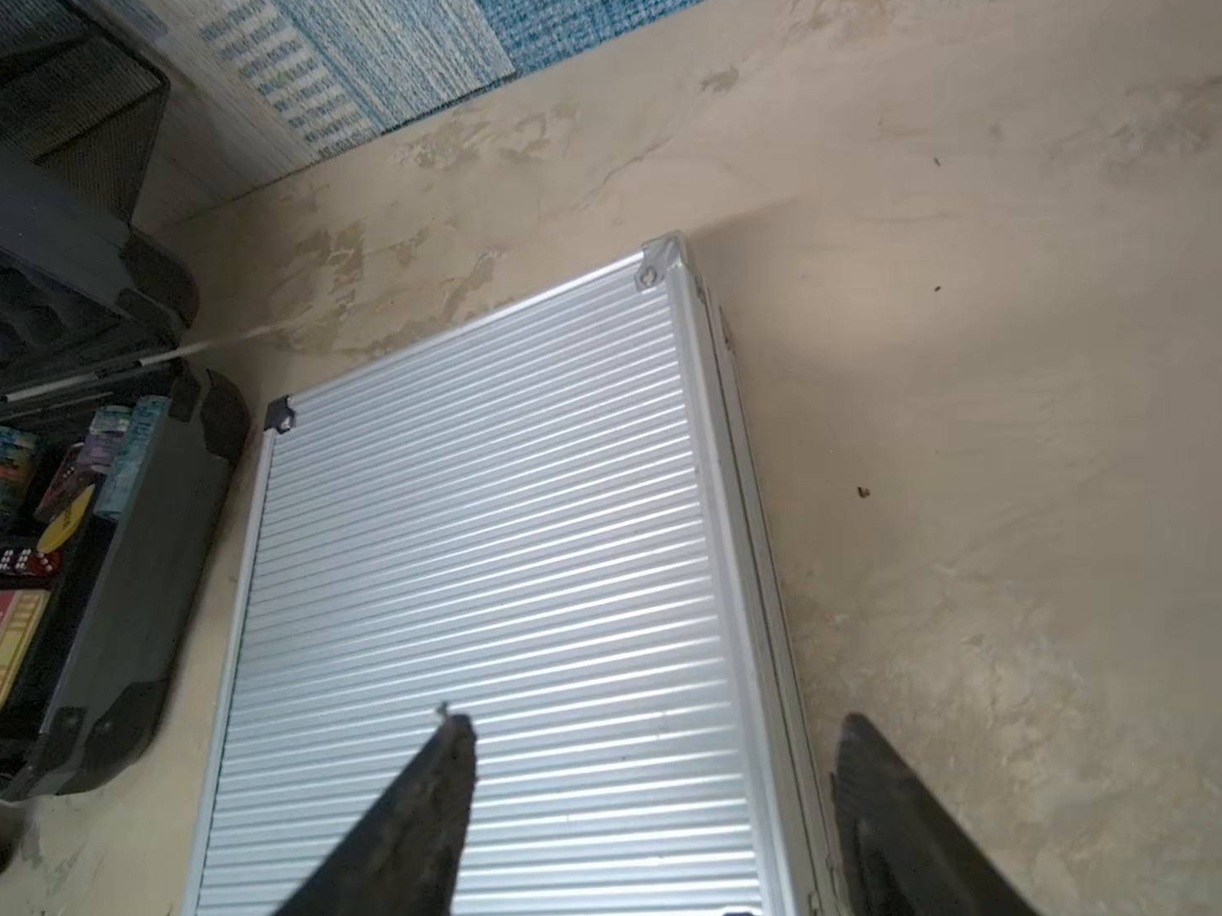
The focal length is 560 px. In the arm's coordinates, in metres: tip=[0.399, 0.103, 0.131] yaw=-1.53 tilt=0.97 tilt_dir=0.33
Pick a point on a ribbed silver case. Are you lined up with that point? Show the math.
Ribbed silver case: at (506, 553)
Where the gripper would land if it went straight down: (744, 747)
Gap right in the image ≈ -0.078 m
Gap up in the image ≈ 0.053 m
Image right, in the arm's axes = (cos(yaw), sin(yaw)) = (cos(-1.53), sin(-1.53)) = (0.041, -0.999)
Image up, in the arm's axes = (-sin(yaw), cos(yaw)) = (0.999, 0.041)
Move = gap right × image right + gap up × image up = -0.078 × (0.041, -0.999) + 0.053 × (0.999, 0.041) = (0.050, 0.080) m
Goal = tip + move = (0.399, 0.103) + (0.050, 0.080) = (0.449, 0.183) m
Distance to move = √(0.050² + 0.080²) = 0.094 m
Lined up (within 0.02 m)? 0.094 ≥ 0.02, so no
